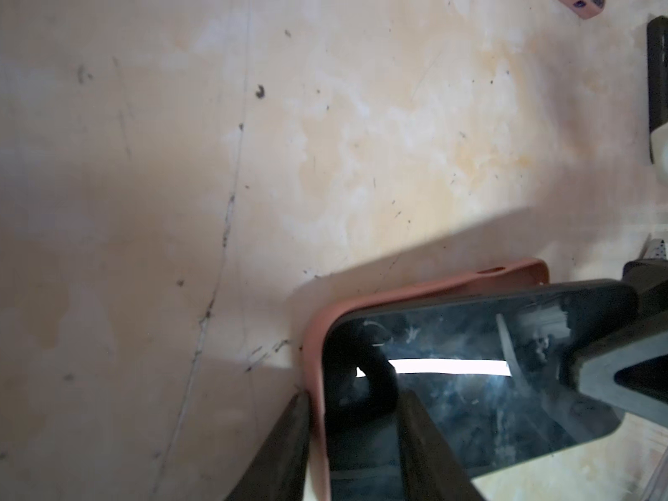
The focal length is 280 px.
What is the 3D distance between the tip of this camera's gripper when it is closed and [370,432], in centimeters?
1.0

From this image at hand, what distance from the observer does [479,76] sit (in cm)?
14.2

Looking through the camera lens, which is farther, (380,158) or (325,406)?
(380,158)

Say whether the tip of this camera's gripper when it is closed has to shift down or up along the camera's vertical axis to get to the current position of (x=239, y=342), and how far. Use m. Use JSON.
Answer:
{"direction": "up", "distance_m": 0.024}

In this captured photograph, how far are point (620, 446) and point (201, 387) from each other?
0.411 metres

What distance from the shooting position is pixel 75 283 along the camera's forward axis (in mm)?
72

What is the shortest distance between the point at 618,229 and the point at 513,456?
0.262 meters

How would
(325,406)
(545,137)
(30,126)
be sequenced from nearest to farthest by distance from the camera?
(30,126)
(325,406)
(545,137)

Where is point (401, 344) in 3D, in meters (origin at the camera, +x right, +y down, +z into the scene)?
(0.023, 0.030, 0.095)

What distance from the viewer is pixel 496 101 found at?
0.149 metres

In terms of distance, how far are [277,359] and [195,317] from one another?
0.029 meters

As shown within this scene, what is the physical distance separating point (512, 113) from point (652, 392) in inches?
5.62

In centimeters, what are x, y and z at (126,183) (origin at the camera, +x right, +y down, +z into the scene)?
(-5.2, -1.6, 7.5)

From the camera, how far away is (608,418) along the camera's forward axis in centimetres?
12.8

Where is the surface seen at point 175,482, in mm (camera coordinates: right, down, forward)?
(-44, 61, 83)

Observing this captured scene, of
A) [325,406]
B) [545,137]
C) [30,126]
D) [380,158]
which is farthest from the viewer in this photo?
[545,137]

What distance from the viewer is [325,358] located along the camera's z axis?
9.1 cm

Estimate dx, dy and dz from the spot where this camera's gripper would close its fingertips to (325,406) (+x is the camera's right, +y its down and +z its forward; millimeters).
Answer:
(-9, -3, -3)

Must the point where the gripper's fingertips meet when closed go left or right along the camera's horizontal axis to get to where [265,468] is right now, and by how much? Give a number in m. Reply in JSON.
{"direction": "left", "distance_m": 0.021}

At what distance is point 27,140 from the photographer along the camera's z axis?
2.64 inches

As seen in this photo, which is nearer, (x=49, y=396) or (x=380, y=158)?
(x=49, y=396)

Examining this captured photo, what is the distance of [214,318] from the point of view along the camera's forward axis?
8.6 cm

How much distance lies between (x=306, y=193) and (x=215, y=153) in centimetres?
2.9

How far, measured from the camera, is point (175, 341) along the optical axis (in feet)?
0.268

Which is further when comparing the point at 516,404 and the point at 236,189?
the point at 516,404

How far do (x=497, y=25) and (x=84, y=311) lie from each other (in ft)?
0.702

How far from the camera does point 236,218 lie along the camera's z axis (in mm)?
88
